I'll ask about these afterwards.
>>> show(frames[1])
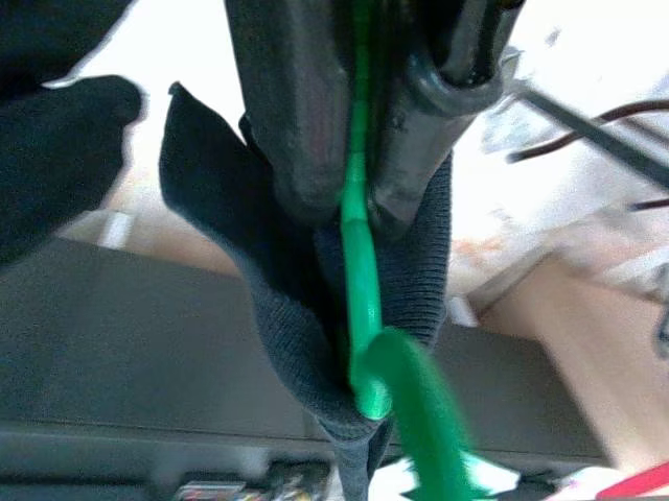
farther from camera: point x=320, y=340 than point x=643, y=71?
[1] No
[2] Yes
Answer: 1
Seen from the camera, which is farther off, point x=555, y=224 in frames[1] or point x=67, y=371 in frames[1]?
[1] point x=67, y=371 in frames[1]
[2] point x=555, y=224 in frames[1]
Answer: 2
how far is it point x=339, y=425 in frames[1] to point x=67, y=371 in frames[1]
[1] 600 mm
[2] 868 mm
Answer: 1
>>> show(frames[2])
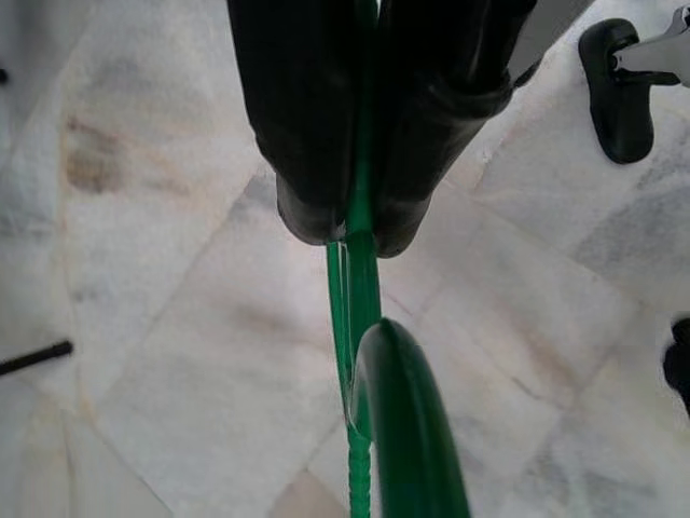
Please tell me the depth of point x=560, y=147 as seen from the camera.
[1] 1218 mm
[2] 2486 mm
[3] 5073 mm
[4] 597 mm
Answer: 4
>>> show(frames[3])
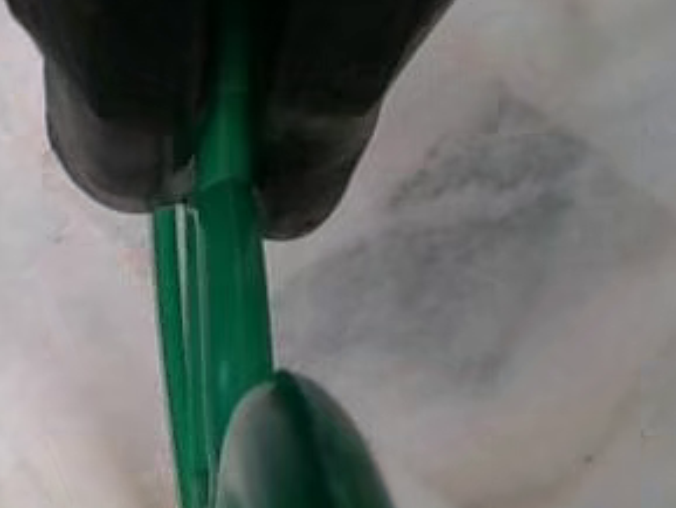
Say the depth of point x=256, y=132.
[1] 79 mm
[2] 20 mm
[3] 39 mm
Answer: 1
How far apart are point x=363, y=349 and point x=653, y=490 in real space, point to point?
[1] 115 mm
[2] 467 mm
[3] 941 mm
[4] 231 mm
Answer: 4
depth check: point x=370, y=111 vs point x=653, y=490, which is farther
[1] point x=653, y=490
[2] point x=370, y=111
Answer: 1
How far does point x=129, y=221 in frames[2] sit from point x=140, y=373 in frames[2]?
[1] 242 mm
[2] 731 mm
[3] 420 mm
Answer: 1
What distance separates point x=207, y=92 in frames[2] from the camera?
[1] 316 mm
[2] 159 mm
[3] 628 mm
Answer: 3
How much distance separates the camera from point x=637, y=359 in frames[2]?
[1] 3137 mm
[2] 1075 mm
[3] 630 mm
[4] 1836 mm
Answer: 3
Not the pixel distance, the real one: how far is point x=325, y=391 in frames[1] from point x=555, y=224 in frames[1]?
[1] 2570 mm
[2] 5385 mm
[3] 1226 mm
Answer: 3
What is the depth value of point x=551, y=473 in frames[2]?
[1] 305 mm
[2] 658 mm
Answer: 2
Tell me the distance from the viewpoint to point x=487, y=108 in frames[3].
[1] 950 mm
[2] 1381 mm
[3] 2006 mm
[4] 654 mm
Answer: 4
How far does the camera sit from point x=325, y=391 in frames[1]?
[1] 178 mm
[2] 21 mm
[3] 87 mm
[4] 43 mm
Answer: 3
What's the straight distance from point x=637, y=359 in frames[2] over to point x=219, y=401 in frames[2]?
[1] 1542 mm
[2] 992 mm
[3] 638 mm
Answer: 3
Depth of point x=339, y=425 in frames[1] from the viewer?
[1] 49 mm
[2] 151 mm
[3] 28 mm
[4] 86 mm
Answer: 4
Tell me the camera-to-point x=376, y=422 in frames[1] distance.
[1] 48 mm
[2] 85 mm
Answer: 2
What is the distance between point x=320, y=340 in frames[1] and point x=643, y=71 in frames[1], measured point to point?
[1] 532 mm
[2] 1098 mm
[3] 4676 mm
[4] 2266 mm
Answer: 2
